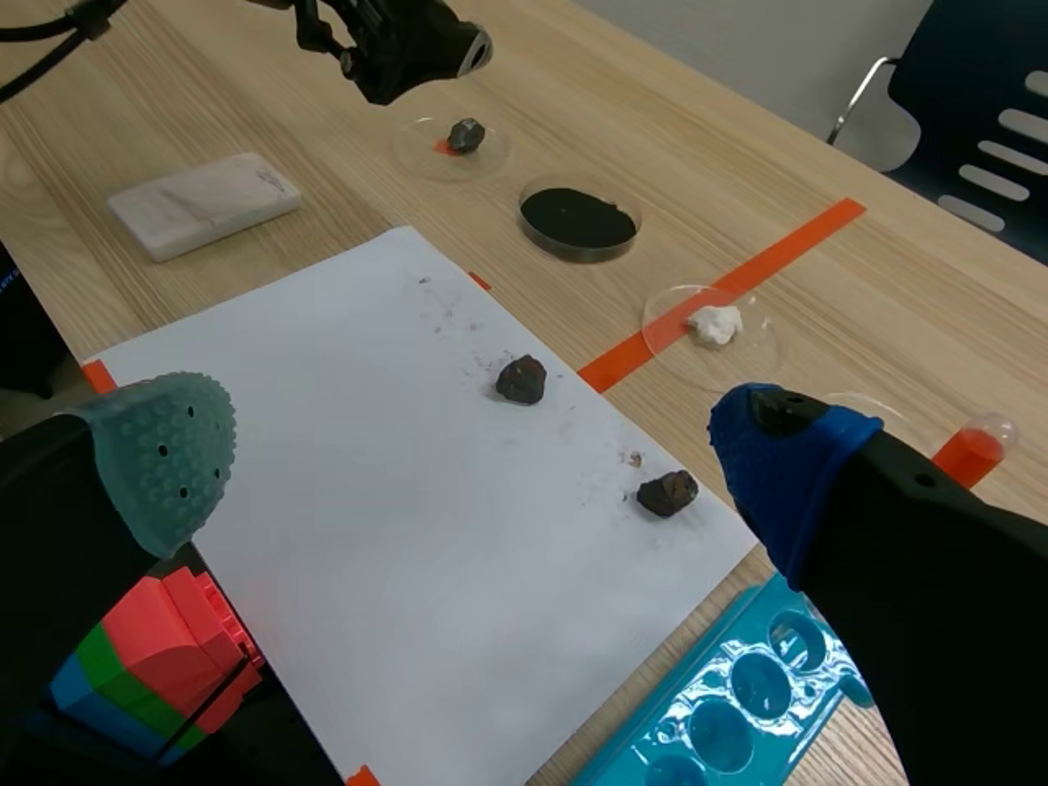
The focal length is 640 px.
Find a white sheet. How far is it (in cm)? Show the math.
Position in the image: (377, 475)
Edge pixels: (251, 631), (535, 338)
Size in the image = √((535 − 251)² + (631 − 338)²) = 408 px
Real size ≈ 21.4 cm
Distance from the camera = focal length × real size / size in the image = 640 × 21.4 / 408 = 33.6 cm
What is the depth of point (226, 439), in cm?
10.9
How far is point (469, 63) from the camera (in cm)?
35.1
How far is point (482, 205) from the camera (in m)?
0.464
